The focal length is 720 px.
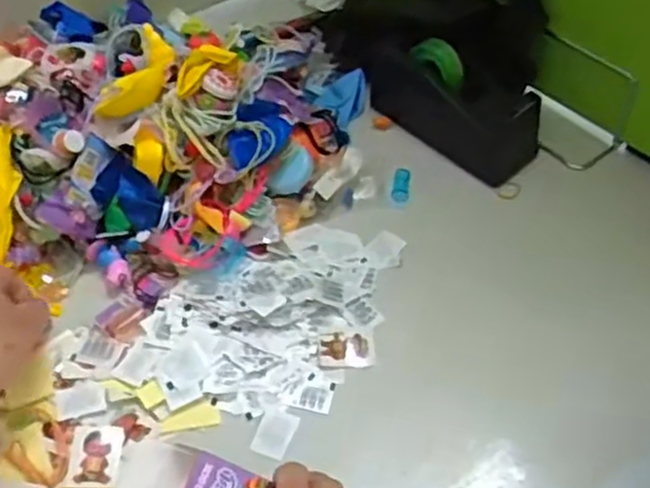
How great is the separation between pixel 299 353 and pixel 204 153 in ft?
0.558

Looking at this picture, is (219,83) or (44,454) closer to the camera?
(44,454)

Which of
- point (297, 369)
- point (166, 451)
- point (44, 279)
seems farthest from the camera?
point (44, 279)

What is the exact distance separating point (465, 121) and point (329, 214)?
5.42 inches

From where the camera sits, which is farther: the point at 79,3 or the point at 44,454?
the point at 79,3

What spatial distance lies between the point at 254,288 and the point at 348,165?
13.7 centimetres

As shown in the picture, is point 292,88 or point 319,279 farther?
point 292,88

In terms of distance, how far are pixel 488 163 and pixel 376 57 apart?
143mm

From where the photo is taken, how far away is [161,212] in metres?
0.540

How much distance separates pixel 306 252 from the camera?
22.11 inches

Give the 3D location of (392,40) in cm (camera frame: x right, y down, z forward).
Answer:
(5.8, -17.6, 62.0)

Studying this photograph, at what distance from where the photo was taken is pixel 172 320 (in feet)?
1.690

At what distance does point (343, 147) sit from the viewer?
0.616 meters

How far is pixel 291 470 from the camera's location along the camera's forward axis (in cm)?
40.3

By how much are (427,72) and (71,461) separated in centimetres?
40.6

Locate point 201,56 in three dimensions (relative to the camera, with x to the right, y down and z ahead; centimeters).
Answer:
(-9.8, -14.9, 57.0)

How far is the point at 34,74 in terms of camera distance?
0.583 metres

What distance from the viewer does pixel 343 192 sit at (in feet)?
1.956

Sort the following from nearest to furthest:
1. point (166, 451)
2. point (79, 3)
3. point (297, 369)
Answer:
point (166, 451)
point (297, 369)
point (79, 3)

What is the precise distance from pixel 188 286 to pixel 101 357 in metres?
0.079

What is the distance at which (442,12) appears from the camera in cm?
59.5

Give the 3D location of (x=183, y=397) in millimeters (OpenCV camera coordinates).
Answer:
(-96, 104, 486)

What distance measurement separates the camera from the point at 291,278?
0.534 m
